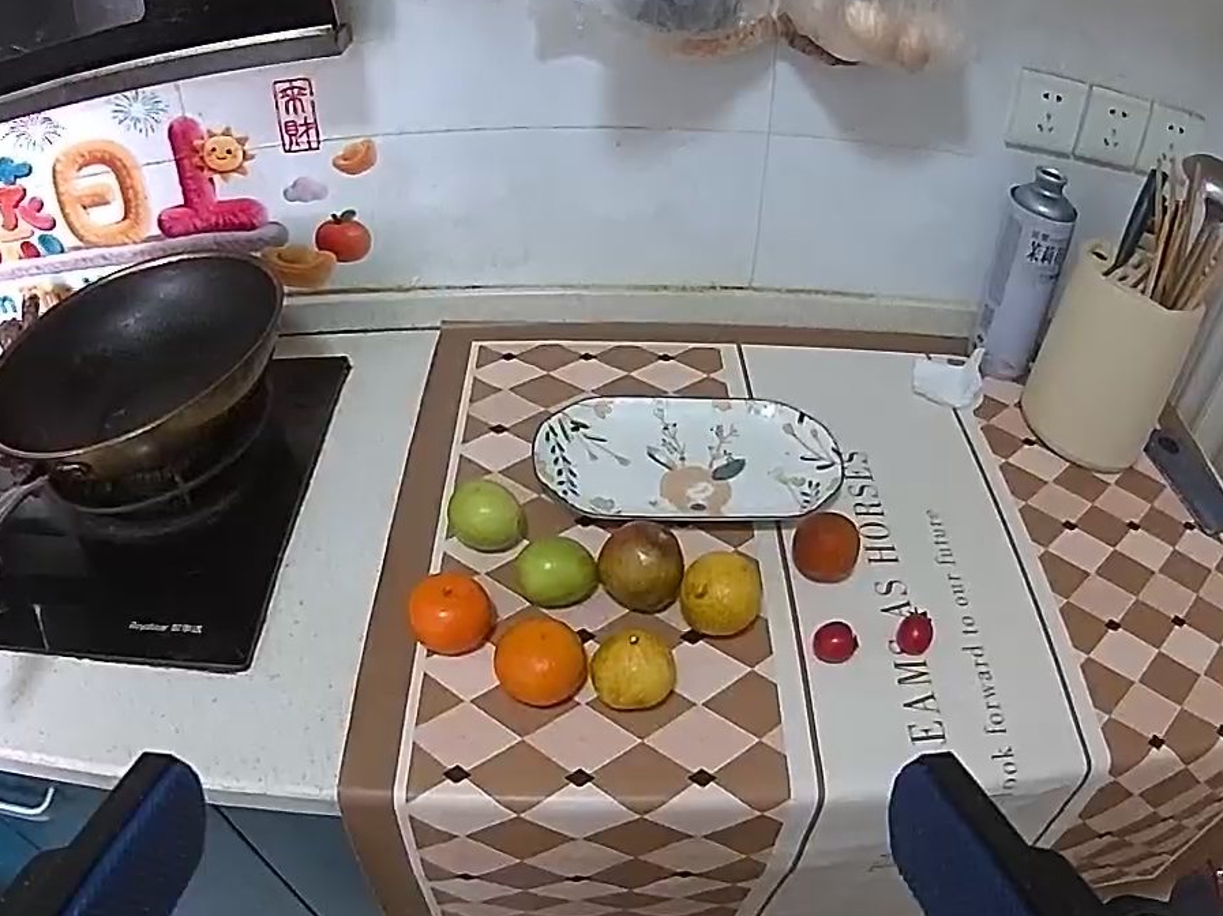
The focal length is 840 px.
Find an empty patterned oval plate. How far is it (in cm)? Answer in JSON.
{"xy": [694, 455], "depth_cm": 74.8}
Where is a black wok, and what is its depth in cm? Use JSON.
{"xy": [132, 372], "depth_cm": 76.5}
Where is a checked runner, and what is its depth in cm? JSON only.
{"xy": [591, 785], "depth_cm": 53.7}
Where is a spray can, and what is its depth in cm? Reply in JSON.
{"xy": [1019, 278], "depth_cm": 75.4}
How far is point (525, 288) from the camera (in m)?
0.890
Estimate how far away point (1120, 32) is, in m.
0.599
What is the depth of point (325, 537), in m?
0.701
